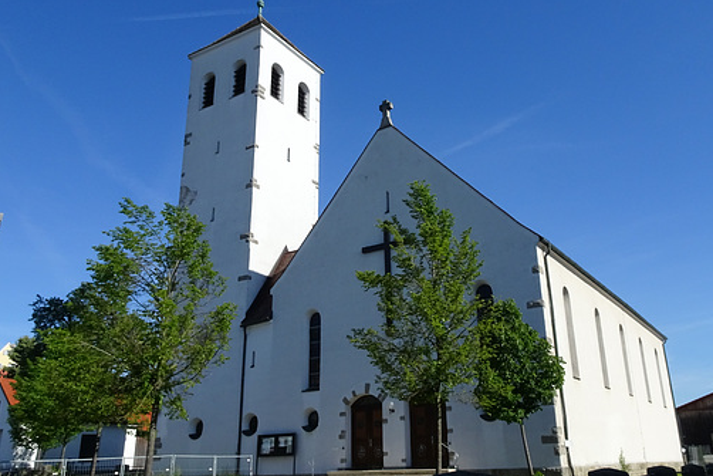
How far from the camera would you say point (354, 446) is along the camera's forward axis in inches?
876

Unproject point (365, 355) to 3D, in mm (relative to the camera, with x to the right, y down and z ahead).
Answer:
(351, 4288, 22409)

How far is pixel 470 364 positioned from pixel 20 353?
131 ft

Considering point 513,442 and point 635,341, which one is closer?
point 513,442

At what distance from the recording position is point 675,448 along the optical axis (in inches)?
1357

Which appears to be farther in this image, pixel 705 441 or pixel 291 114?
pixel 705 441

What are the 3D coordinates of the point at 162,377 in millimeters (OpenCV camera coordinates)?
(-5395, 3876, 17442)

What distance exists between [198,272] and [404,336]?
262 inches

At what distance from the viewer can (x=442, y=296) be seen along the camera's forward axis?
17.3 m

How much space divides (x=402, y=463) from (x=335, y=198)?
1089cm

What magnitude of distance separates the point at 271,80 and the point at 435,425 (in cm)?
2140

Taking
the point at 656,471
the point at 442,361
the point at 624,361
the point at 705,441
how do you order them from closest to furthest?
the point at 656,471 → the point at 442,361 → the point at 624,361 → the point at 705,441

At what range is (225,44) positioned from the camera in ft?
114

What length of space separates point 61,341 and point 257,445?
30.6 ft

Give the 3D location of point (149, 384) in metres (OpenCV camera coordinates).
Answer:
(-5.75, 4.07, 17.46)

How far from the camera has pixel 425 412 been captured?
20.9 meters

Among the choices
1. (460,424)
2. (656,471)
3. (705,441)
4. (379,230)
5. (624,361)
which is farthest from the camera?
(705,441)

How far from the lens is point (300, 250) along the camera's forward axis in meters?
26.5

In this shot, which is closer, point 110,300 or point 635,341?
point 110,300

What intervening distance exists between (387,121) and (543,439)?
13727 mm

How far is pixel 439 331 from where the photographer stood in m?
16.3

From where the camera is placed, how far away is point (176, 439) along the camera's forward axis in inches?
1115

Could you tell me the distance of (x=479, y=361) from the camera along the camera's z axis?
56.2ft
